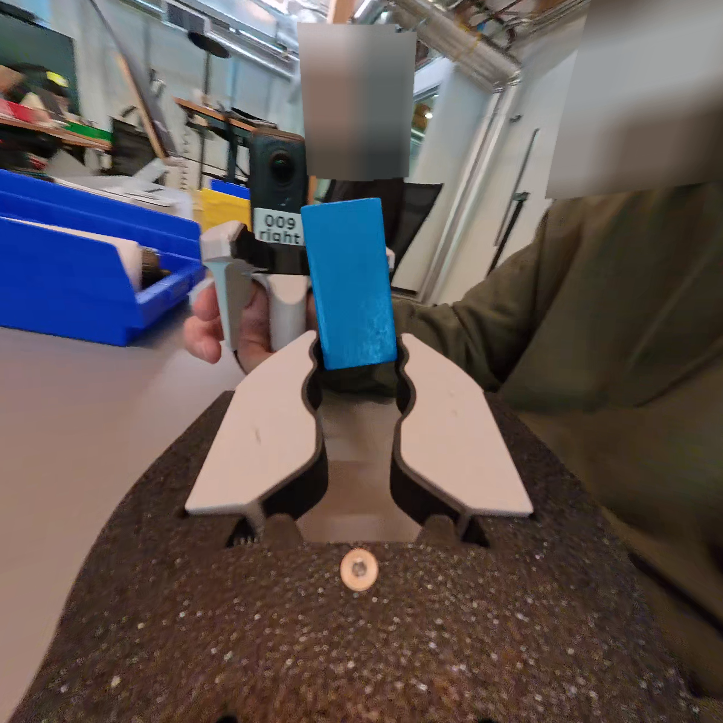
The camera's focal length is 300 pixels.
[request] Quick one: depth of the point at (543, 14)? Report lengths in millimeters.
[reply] Roughly 2797 millimeters.
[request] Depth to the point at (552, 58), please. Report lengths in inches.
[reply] 112.7 inches or so.
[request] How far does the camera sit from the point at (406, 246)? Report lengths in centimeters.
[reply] 114.7 centimeters.
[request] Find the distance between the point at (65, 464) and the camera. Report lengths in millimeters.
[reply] Looks like 185 millimeters.
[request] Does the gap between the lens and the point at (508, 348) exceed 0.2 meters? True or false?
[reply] True.
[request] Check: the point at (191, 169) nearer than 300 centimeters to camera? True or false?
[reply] False.
